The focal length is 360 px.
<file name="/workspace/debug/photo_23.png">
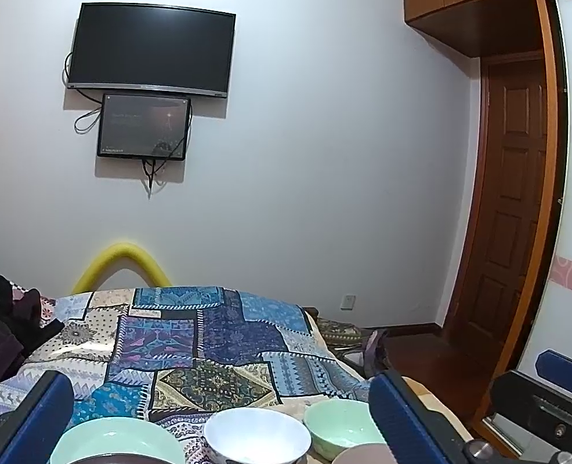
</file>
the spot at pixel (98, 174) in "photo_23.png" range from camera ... 4.8 feet.
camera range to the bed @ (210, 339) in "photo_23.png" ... 2.6 feet.
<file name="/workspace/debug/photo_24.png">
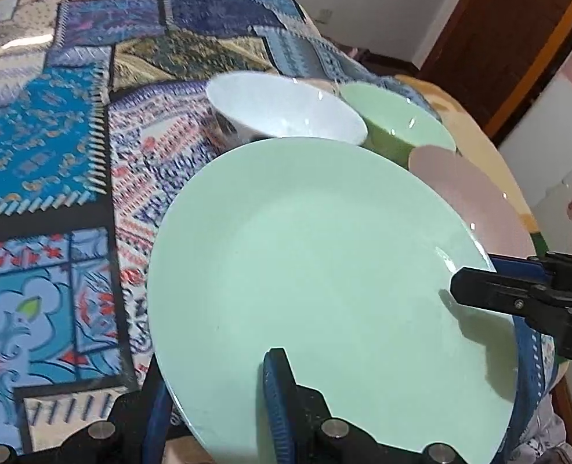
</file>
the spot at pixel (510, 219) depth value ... 1.0 feet.
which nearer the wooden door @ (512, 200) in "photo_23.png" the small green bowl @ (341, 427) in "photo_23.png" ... The small green bowl.
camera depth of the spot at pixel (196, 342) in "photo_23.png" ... 2.6 feet.
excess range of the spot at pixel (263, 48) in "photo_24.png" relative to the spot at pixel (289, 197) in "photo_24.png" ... 1.2 feet.
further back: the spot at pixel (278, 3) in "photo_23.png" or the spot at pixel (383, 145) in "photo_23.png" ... The spot at pixel (383, 145) in "photo_23.png".
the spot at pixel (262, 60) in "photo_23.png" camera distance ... 5.4 feet.
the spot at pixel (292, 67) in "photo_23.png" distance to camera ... 5.6 feet.
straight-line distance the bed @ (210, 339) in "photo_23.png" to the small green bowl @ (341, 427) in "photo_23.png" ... 1.3 feet.
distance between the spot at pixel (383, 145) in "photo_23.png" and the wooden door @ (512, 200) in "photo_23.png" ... 3.0 feet.
